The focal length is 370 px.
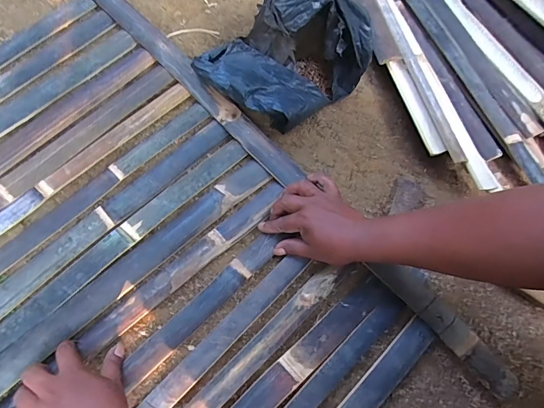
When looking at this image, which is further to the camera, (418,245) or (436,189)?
(436,189)

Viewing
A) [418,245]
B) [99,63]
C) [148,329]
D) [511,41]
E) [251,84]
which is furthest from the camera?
[511,41]

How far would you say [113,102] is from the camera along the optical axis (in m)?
0.590

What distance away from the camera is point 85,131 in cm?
56.5

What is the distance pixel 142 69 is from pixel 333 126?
1.104ft

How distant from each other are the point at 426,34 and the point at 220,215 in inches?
19.88

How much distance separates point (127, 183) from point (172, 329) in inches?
9.14

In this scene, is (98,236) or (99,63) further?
(99,63)

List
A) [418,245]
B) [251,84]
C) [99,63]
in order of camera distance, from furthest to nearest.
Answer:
[99,63] > [251,84] > [418,245]

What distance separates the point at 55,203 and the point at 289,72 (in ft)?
1.349

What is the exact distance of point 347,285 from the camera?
0.520 m

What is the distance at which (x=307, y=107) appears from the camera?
560mm

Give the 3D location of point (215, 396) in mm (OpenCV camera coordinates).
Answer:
(-71, 243, 457)

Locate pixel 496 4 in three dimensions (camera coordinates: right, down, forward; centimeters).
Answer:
(42.6, -37.9, 71.1)

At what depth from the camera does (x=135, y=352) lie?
0.471 m

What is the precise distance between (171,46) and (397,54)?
1.241 feet

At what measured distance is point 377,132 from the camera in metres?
0.611

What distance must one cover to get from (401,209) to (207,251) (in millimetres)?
289

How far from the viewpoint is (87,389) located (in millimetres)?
395

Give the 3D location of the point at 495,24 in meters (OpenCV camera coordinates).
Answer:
(0.419, -0.337, 0.702)

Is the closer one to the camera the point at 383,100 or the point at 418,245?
the point at 418,245

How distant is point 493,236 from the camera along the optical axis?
34.0cm

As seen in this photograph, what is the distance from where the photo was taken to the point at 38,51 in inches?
24.59
